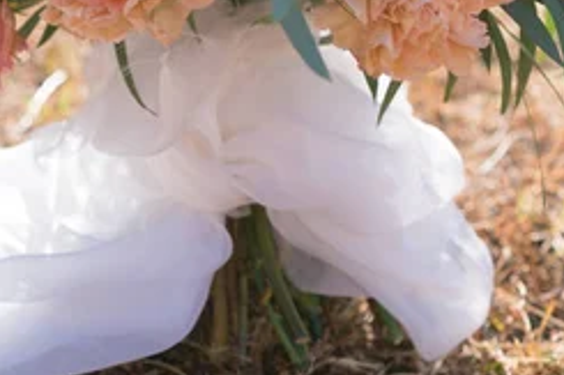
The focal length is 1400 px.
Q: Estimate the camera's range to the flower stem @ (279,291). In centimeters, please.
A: 55.1 centimeters.
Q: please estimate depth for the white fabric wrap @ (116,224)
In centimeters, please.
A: 56.0 centimeters.
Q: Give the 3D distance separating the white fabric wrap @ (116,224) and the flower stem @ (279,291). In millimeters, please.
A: 70 millimeters.
